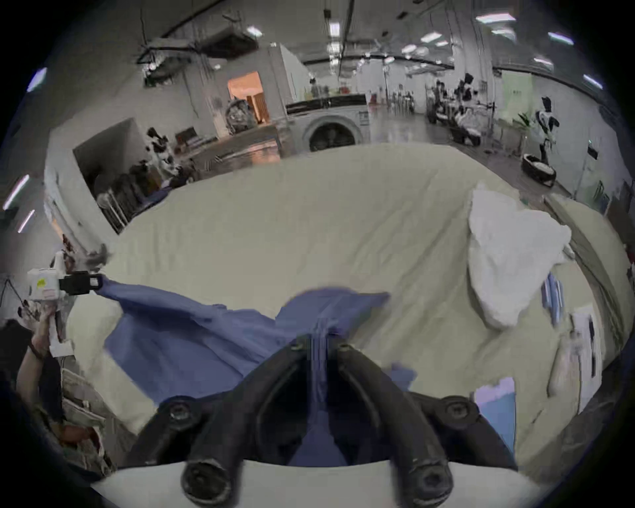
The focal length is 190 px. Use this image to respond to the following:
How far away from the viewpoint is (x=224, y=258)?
387mm

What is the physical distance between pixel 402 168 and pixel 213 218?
2.108 ft

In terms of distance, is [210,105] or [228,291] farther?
[210,105]

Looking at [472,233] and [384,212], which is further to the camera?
[384,212]

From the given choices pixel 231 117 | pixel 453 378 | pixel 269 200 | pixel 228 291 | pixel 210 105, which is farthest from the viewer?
pixel 210 105

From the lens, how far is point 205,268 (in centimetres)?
37.7

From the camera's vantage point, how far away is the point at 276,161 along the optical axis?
2.726 ft

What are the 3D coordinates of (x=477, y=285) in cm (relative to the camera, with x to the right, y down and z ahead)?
(23.9, 4.7, 21.1)

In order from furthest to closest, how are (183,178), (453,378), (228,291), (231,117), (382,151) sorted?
1. (183,178)
2. (231,117)
3. (382,151)
4. (228,291)
5. (453,378)

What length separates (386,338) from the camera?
0.22 m

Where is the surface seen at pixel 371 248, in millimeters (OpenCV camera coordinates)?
(96, -11, 329)

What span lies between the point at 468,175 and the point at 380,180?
34.4 cm

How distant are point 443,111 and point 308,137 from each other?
232.42 inches

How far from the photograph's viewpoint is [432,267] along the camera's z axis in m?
0.27

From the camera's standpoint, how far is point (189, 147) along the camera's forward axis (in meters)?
3.98

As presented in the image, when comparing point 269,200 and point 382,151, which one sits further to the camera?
point 382,151

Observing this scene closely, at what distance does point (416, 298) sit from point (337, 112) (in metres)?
1.34

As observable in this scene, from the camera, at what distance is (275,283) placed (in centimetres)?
31.6

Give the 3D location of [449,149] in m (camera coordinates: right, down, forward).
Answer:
(0.646, -0.509, 0.677)

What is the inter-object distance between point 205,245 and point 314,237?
0.29m

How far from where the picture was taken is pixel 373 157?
2.129ft

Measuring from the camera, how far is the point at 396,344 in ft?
0.68

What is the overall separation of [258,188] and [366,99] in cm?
107.4
